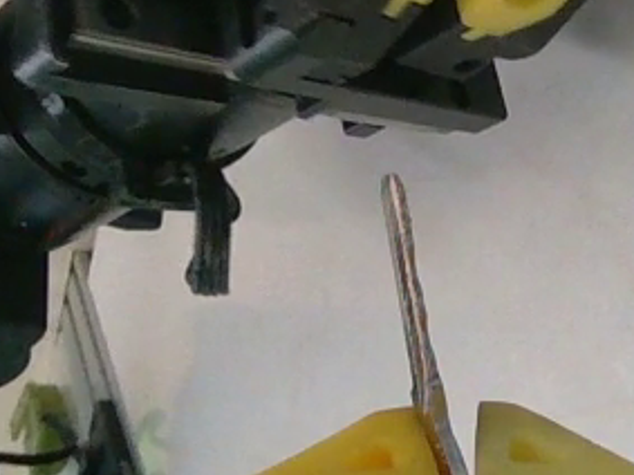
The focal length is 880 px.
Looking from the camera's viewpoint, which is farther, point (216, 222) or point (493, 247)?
point (493, 247)

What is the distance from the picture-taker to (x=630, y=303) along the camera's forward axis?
0.616ft

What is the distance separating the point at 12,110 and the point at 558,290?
129mm

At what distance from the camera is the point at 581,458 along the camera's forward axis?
0.262 feet

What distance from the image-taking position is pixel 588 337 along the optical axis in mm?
199

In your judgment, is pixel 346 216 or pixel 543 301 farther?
pixel 346 216

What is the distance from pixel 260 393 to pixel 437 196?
15.1 centimetres

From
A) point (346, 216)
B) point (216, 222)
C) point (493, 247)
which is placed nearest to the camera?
point (216, 222)

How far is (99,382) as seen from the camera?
0.661 meters

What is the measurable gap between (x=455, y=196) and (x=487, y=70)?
82 mm

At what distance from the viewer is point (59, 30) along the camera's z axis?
0.425 ft

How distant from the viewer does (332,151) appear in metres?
0.337

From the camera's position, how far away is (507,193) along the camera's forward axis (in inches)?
9.13

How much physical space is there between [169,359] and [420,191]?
27.2 centimetres

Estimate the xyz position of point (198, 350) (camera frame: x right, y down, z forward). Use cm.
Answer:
(-5.8, 5.6, 46.5)

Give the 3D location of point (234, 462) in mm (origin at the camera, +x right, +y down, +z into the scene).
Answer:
(-34, 96, 402)

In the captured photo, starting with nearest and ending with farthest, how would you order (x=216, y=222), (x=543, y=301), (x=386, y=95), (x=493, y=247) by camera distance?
(x=386, y=95) < (x=216, y=222) < (x=543, y=301) < (x=493, y=247)

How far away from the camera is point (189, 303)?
49.0cm

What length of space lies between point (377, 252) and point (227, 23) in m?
0.166

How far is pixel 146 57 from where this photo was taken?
13.7 centimetres

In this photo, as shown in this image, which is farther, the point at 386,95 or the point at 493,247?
the point at 493,247

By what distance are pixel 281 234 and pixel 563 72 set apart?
184 millimetres

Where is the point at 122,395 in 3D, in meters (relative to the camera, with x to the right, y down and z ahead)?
(-0.123, 0.100, 0.606)
